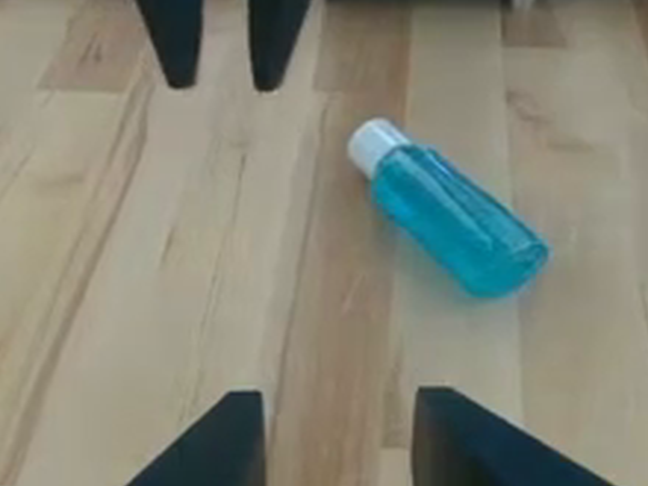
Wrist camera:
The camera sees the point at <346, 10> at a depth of 0.494 meters.
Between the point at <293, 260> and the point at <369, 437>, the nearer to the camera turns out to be the point at <369, 437>.
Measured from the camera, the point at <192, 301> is 0.345 meters away.
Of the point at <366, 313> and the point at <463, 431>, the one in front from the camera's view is the point at <463, 431>.
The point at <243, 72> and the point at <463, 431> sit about 0.380 meters from each other.
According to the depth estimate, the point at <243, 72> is 0.456 meters from the camera.
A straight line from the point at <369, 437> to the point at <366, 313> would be 0.053 meters long.
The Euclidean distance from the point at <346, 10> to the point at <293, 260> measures 0.185 meters.
